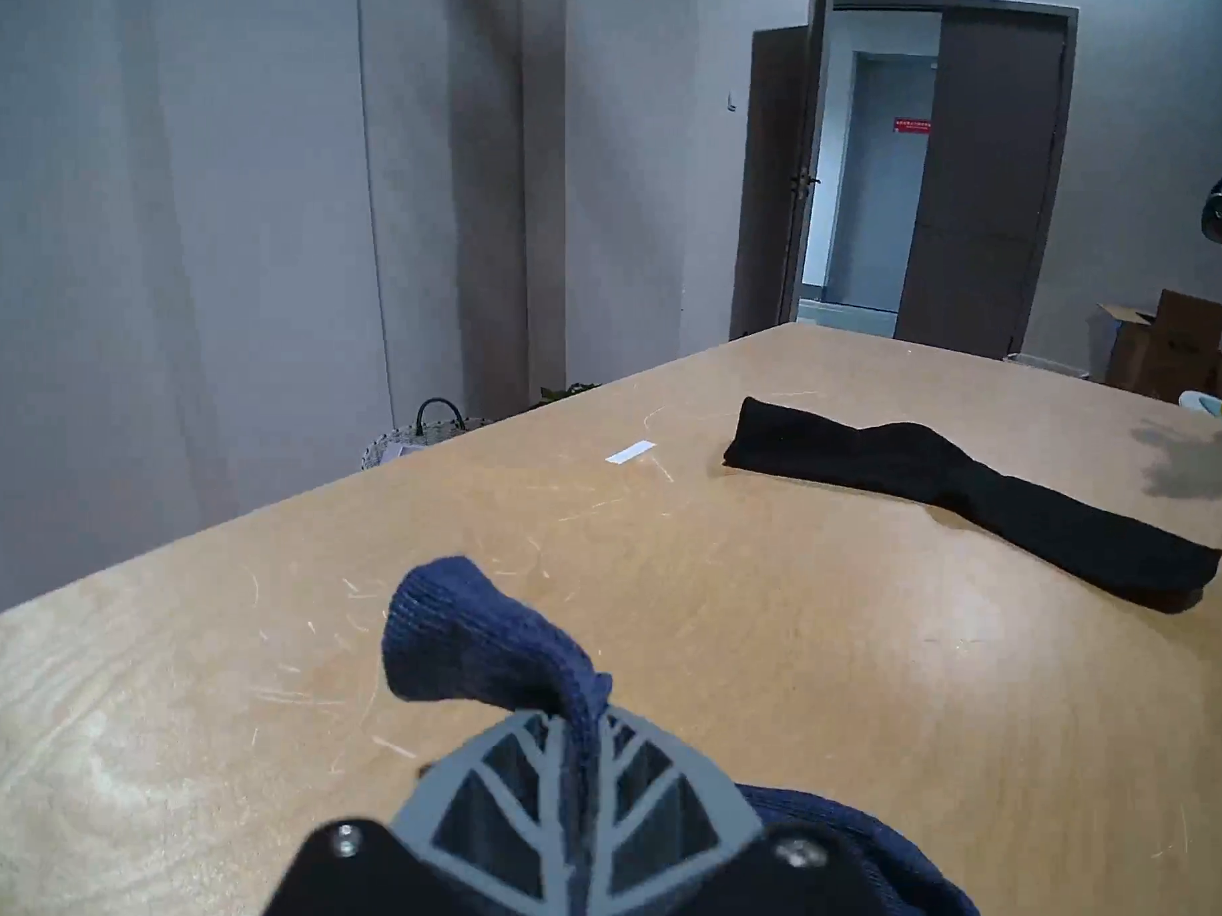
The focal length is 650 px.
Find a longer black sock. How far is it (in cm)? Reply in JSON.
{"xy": [1126, 557], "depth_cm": 29.3}
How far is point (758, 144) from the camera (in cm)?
342.2
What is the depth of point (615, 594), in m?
0.272
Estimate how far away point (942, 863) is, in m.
0.161
